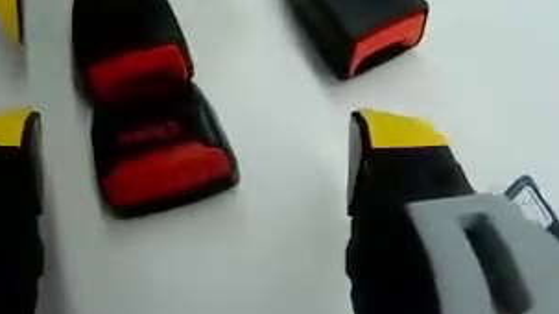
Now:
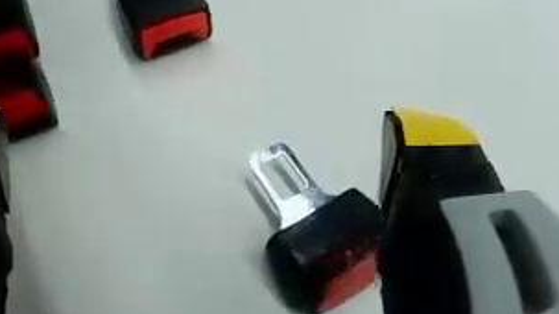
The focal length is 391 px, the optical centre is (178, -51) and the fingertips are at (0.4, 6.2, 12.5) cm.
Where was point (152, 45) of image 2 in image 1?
[360, 58]
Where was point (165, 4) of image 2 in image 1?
[375, 6]
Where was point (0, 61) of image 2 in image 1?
[144, 90]
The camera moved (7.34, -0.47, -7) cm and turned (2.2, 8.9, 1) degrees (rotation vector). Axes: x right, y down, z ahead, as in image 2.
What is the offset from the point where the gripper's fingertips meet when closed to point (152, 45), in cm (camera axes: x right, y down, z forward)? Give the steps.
Same point in image 1: (360, 58)
Lens distortion: too large to triangulate
Depth by eye ≈ 23.5 cm
Right of the camera = (x − centre x) × depth ÷ focal length = (152 − 178) × 23.5 ÷ 391 = -1.6 cm
Down from the camera = (y − centre y) × depth ÷ focal length = (45 − (-51)) × 23.5 ÷ 391 = 5.8 cm
Offset = (right, down, depth) − fingertips = (-1.6, 5.8, 23.5) − (0.4, 6.2, 12.5) = (-2.0, -0.4, 11.0) cm
Would the fingertips close on that exact spot? no
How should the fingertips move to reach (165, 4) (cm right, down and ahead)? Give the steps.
Same point in image 1: (375, 6)
Lens distortion: too large to triangulate
Depth by eye ≈ 24.0 cm
Right of the camera = (x − centre x) × depth ÷ focal length = (165 − 178) × 24.0 ÷ 391 = -0.8 cm
Down from the camera = (y − centre y) × depth ÷ focal length = (4 − (-51)) × 24.0 ÷ 391 = 3.4 cm
Offset = (right, down, depth) − fingertips = (-0.8, 3.4, 24.0) − (0.4, 6.2, 12.5) = (-1.2, -2.8, 11.5) cm
Would the fingertips close on that exact spot? no
